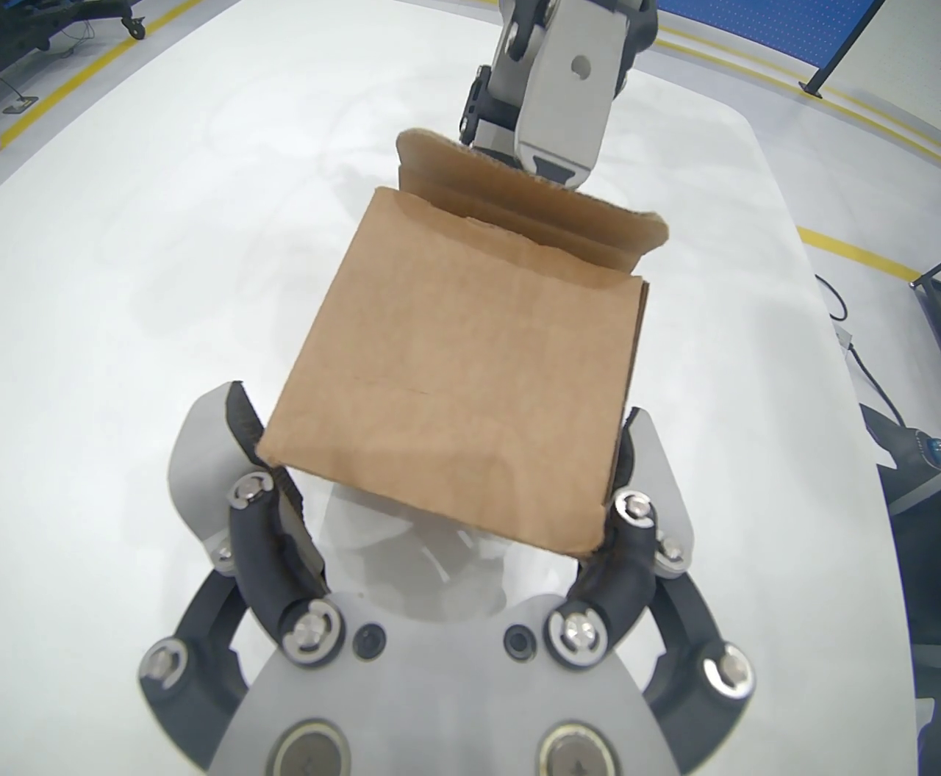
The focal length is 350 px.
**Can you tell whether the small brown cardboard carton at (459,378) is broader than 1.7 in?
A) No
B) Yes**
B)

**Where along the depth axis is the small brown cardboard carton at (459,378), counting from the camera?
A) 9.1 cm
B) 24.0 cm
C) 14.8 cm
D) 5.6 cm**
A)

